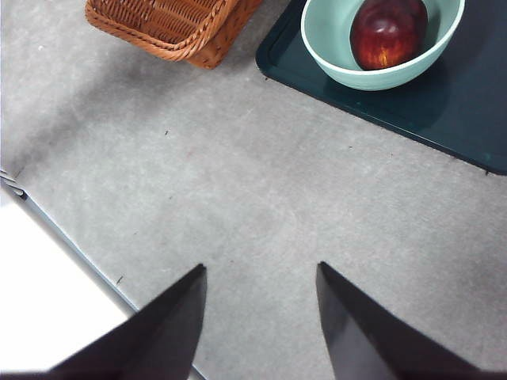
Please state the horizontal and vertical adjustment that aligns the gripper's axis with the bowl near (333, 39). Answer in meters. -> Move the gripper 0.066 m right and 0.081 m up.
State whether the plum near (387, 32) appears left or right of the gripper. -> My answer: right.
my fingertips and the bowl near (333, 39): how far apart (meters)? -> About 0.269 m from the bowl near (333, 39).
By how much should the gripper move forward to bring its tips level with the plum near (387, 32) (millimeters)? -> Close to 192 mm.
